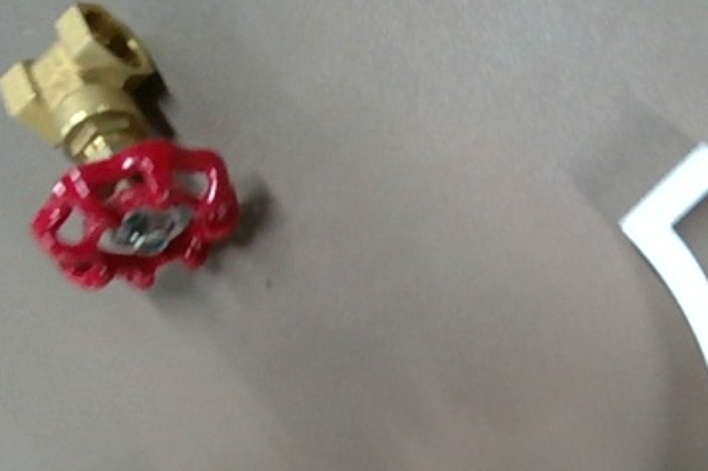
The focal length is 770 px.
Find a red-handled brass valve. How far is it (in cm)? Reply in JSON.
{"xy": [144, 203], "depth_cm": 18.7}
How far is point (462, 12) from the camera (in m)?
0.201
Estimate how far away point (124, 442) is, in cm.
24.2
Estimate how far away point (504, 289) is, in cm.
20.6
